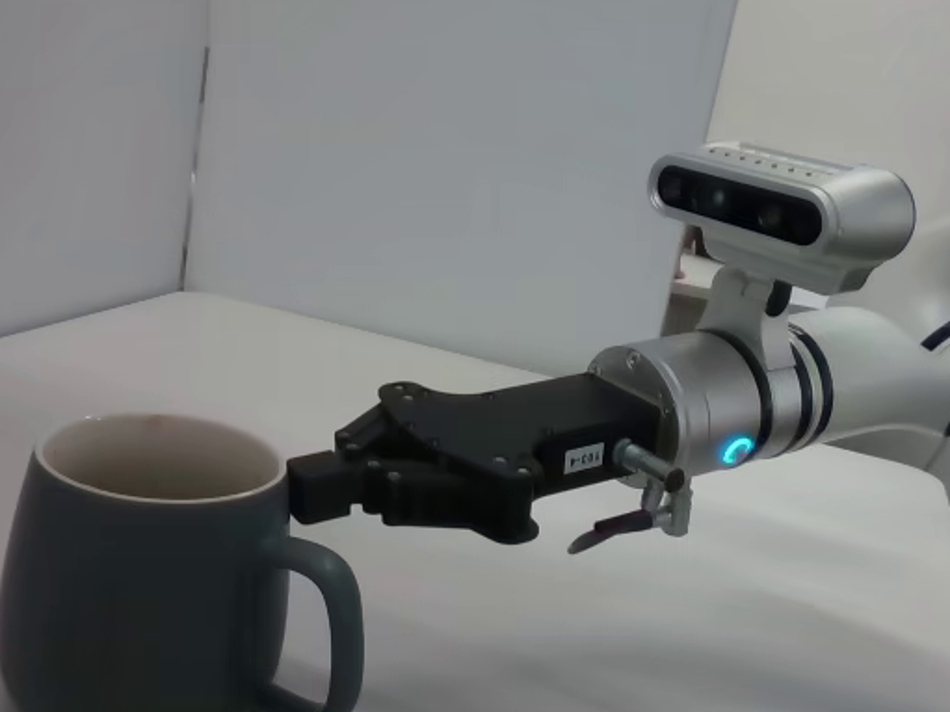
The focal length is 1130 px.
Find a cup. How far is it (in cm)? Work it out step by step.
Pixel: (151, 558)
Opposite edges: (2, 585), (356, 585)
Size in the image = 356 - 2 = 354 px
Physical size ~ 11.2 cm
Depth = focal length * physical size / size in the image = 1130 * 11.2 / 354 = 35.8 cm
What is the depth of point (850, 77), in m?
2.04
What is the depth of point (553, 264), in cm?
85.0
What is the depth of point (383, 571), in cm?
50.6
